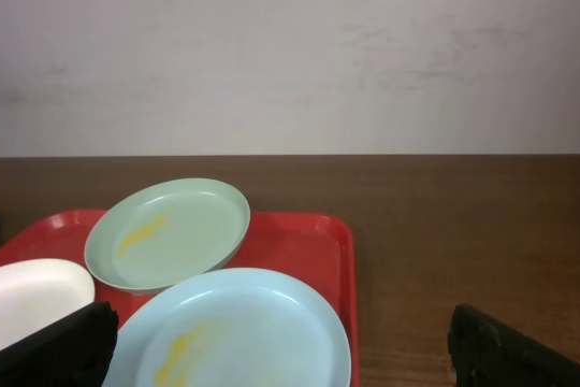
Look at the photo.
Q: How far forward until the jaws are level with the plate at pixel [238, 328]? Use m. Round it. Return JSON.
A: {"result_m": 0.15}
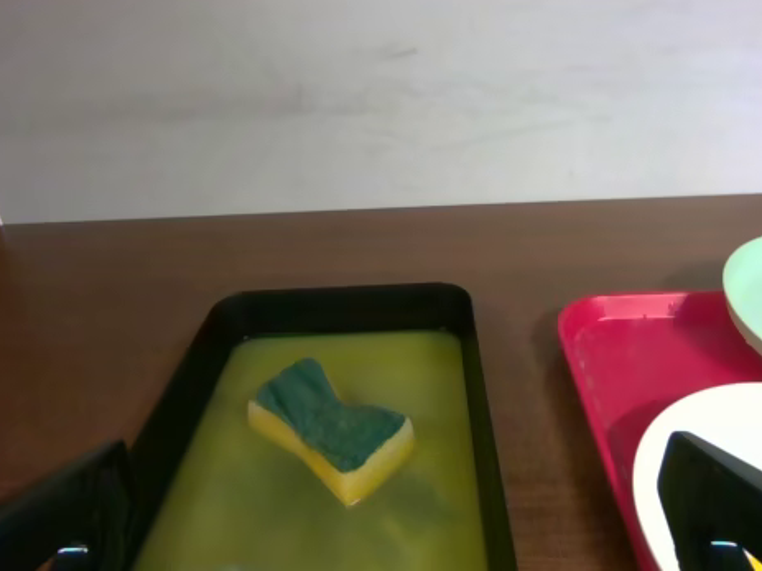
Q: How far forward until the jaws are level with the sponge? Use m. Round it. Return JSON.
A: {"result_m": 0.14}
